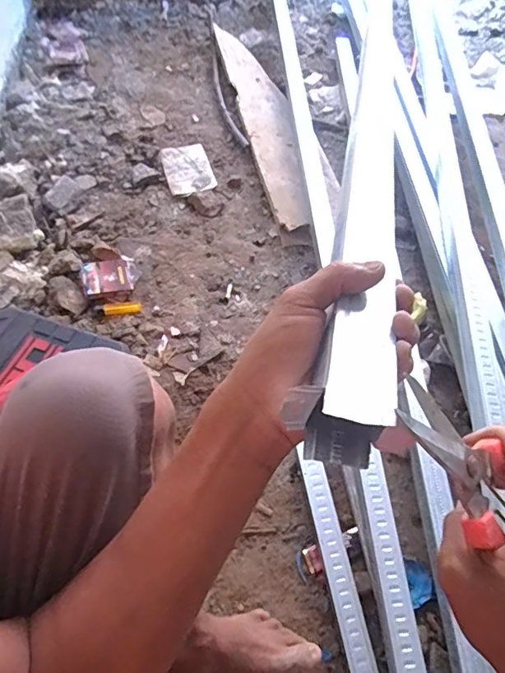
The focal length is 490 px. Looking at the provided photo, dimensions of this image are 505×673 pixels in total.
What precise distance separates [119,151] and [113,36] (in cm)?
49.8

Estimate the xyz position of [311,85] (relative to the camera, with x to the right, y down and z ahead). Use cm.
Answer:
(15.7, -67.2, 131.3)

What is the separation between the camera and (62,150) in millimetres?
1088

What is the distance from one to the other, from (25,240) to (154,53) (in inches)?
29.86

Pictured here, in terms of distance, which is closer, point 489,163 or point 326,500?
point 326,500

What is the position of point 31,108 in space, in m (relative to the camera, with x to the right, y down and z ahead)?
(-0.510, -0.527, 1.134)

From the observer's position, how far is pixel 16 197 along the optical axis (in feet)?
3.19

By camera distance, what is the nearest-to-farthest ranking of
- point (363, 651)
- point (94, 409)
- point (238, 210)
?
point (94, 409) < point (363, 651) < point (238, 210)

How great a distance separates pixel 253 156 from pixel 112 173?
1.051 ft

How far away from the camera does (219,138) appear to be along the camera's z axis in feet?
3.81

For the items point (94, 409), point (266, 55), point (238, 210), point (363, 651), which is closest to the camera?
point (94, 409)

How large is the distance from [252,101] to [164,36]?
0.42 meters

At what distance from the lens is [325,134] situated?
1.24 m

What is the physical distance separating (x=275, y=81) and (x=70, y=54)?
0.54m

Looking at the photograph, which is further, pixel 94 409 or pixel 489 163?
pixel 489 163

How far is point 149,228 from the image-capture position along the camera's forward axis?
3.297 ft

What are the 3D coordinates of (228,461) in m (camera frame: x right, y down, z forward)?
(-0.013, 0.069, 0.272)

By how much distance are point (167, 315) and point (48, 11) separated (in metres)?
1.10

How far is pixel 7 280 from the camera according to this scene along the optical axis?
886 mm

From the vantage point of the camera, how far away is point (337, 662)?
2.072ft

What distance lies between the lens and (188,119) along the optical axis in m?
1.21

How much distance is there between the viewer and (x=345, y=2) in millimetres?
1558

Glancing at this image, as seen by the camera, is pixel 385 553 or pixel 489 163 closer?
pixel 385 553
